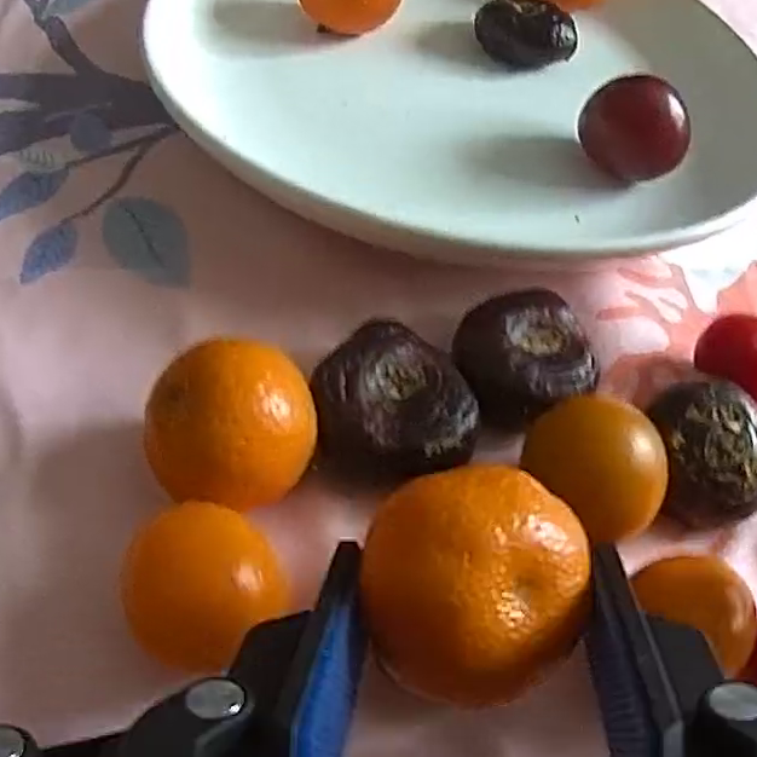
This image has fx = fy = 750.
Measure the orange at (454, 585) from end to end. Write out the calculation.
Physical span ≈ 3.5 cm
Edge pixels: (360, 585), (589, 585)
Span in the image = 589 - 360 = 229 px
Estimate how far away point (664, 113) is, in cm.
23.5
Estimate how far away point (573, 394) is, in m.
0.192
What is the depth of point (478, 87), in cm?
27.9
